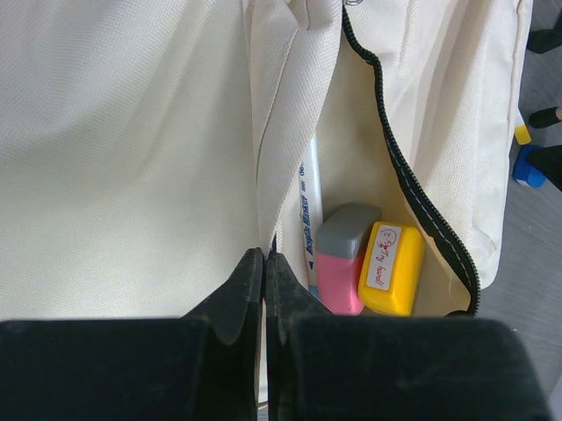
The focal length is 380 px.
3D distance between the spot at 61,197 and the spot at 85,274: 36 mm
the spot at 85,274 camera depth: 163 mm
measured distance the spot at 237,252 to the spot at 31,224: 98 mm
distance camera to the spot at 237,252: 206 mm
